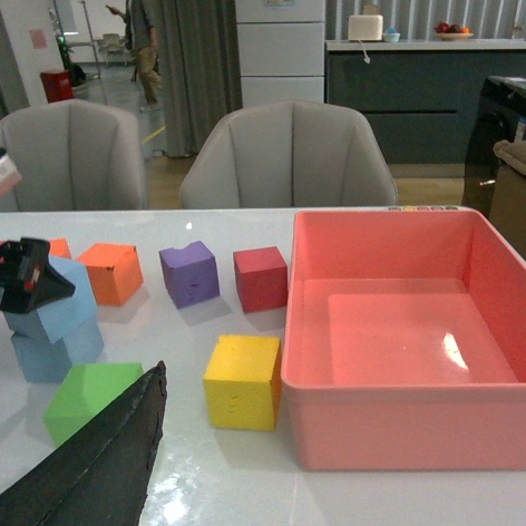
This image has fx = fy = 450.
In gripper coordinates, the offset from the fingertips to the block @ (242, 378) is 5 cm to the left, 20 cm down and 21 cm forward.
